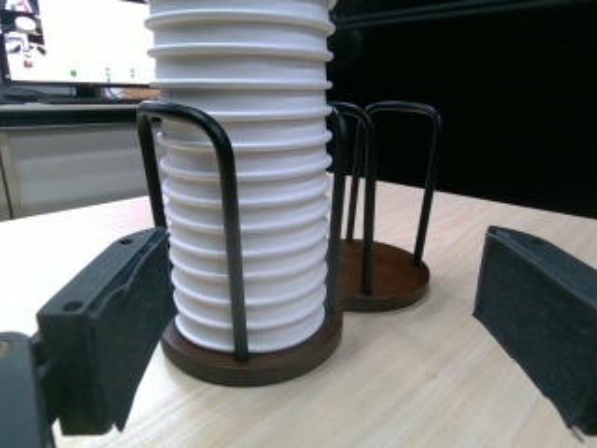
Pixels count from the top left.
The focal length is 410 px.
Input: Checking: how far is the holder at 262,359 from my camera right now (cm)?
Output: 19.8
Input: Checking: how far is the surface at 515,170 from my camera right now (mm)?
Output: 998
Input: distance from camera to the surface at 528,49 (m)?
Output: 0.925
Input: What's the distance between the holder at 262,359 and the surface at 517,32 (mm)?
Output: 1035
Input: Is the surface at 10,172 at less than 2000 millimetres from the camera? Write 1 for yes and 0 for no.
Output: 1
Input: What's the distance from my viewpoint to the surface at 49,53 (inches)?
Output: 58.7
